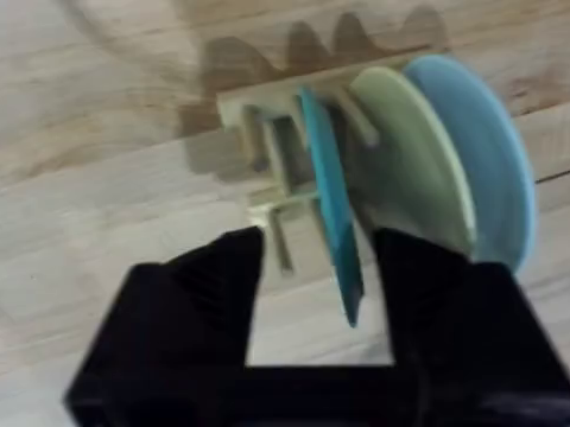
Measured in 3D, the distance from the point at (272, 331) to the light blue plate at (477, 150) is 234 mm.
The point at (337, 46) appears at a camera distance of 230 mm.
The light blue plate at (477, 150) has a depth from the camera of 164 mm.
